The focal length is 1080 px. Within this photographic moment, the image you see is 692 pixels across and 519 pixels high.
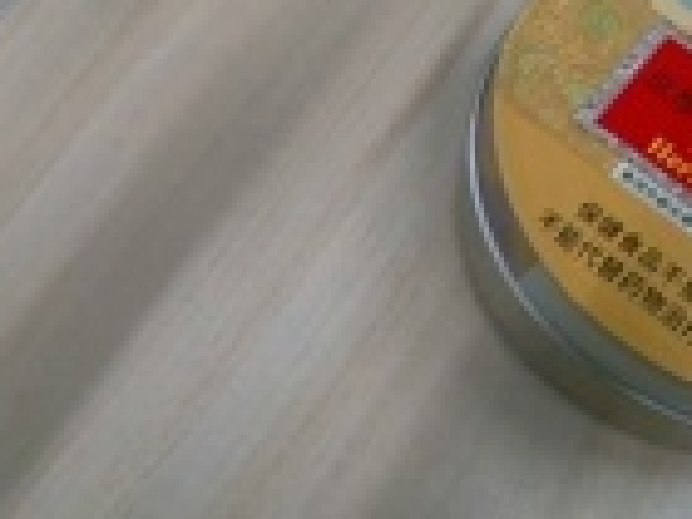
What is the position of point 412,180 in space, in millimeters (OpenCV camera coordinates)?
(9, -12, 158)

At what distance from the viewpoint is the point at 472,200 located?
0.14 m

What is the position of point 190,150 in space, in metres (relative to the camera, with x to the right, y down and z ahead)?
(-0.023, -0.016, 0.156)

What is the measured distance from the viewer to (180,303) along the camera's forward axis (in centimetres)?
14.7

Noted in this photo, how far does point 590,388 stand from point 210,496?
1.99 inches

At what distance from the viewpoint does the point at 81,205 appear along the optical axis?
15.0 centimetres

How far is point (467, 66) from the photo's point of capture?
0.17 m

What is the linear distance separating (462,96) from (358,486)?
0.203 ft

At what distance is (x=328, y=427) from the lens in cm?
14.3

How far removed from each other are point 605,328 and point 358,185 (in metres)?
0.04

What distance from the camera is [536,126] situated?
137 millimetres

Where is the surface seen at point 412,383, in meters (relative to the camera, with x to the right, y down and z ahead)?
(0.009, 0.017, 0.147)

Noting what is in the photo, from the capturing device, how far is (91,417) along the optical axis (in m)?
0.14

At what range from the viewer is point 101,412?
0.14 m

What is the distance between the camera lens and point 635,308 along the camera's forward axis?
0.421ft
